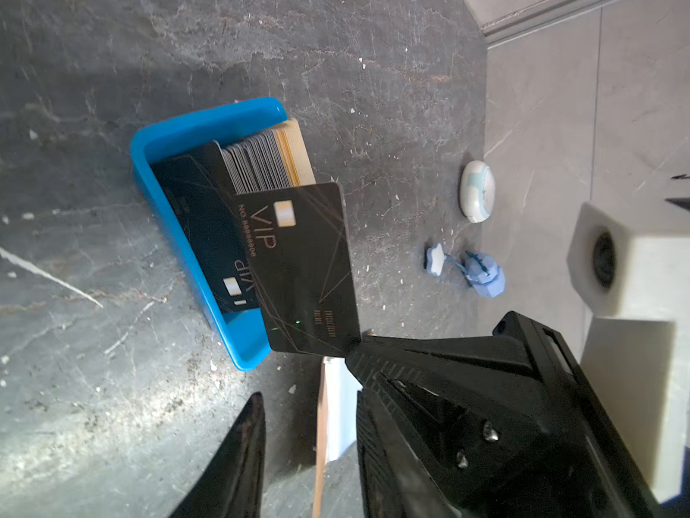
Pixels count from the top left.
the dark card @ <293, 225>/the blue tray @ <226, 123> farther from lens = The blue tray
